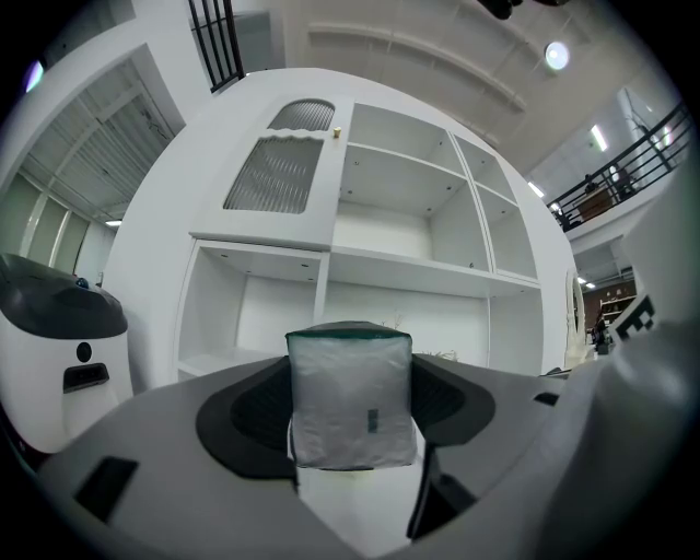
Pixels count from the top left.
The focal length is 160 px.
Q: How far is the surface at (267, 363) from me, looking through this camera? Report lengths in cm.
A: 6.8 cm
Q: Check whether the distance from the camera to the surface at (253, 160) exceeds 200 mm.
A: yes
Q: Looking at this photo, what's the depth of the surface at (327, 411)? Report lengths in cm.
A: 6.9 cm
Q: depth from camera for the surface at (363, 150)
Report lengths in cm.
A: 37.8 cm
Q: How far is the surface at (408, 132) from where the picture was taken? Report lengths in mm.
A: 531 mm
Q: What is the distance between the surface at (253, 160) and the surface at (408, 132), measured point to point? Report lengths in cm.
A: 61.3 cm
